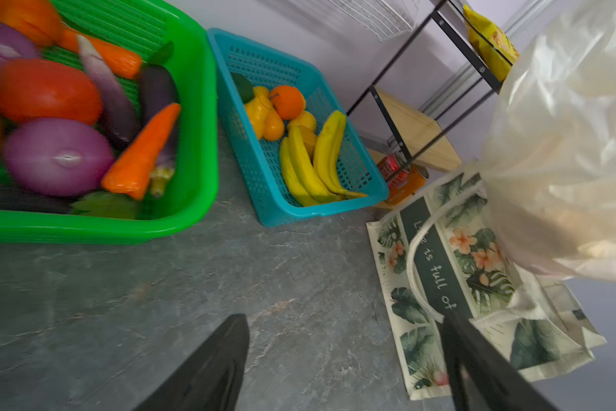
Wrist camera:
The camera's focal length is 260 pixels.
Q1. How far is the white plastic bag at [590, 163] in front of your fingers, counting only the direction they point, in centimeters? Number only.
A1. 10

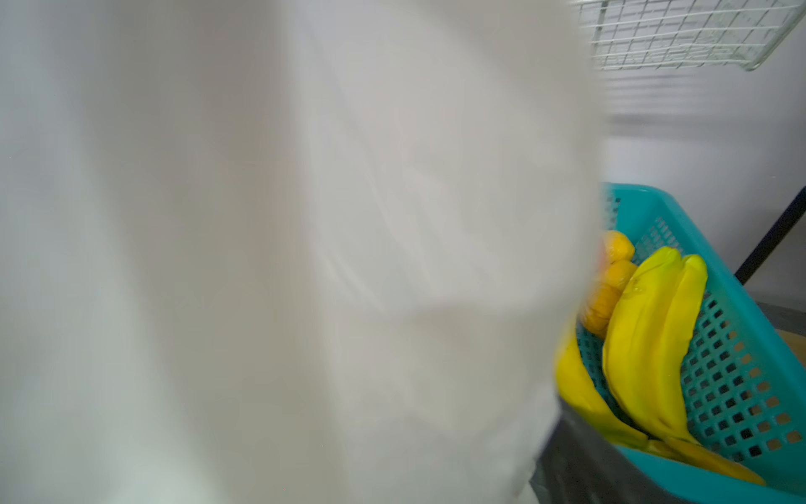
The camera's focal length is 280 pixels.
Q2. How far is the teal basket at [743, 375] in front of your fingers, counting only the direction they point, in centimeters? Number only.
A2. 9

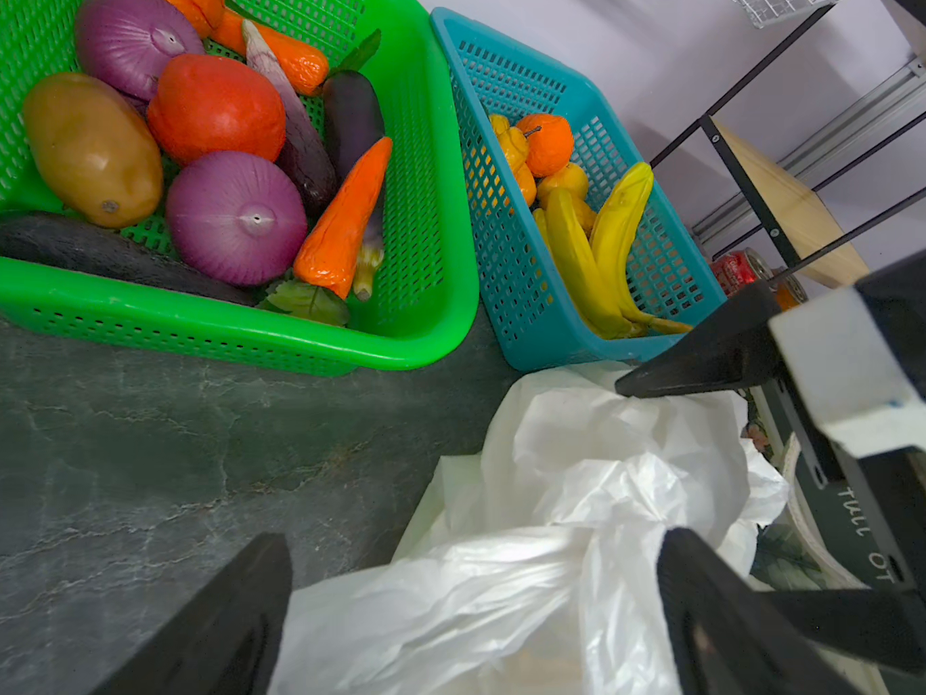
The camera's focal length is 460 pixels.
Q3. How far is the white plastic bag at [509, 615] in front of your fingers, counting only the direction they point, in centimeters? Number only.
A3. 3

